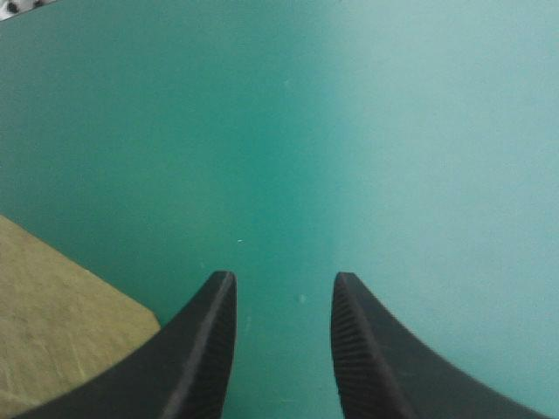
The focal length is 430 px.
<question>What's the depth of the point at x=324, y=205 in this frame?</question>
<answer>It's about 27.5 centimetres away.</answer>
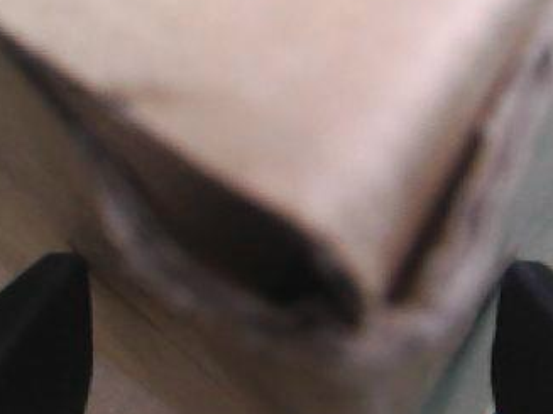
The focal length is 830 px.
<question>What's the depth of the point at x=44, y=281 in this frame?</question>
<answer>It's about 10.9 centimetres away.</answer>
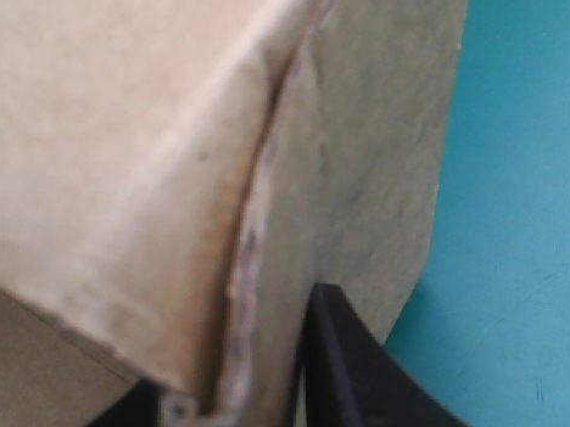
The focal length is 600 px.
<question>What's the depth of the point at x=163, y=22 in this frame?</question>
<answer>It's about 7.8 centimetres away.</answer>
